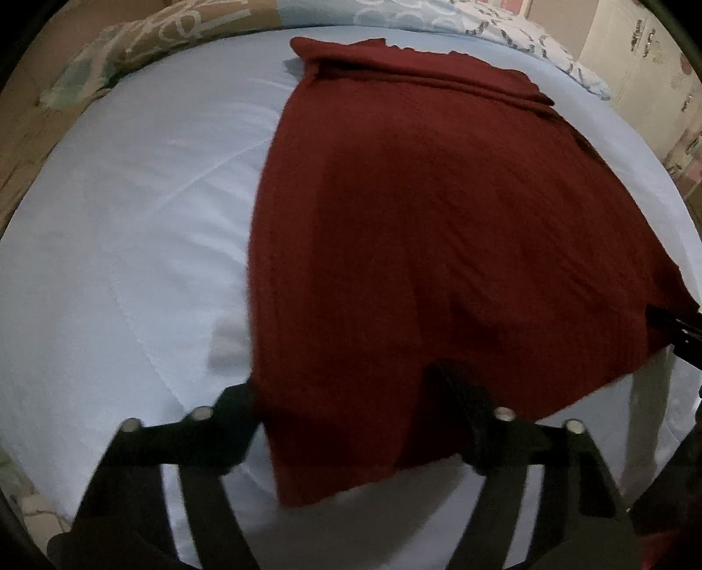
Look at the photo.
Operator: How far is the spot at pixel 387,173 beyond the spot at pixel 535,379 as seen from the camera?
Robot: 5.0 centimetres
Operator: The spot at pixel 430,315 closer than 20 centimetres to the lens? Reply YES or NO.
Robot: YES
Operator: Find the distance between the spot at pixel 164,336 and the spot at pixel 387,173.
Robot: 16.8 centimetres
Operator: distance camera the spot at pixel 250,265
Robot: 13.2 centimetres
Operator: Say the depth of the spot at pixel 328,352.
Robot: 11.3 centimetres
Operator: Could you estimate how far the spot at pixel 164,336 is from the camera?
Robot: 12.5 centimetres
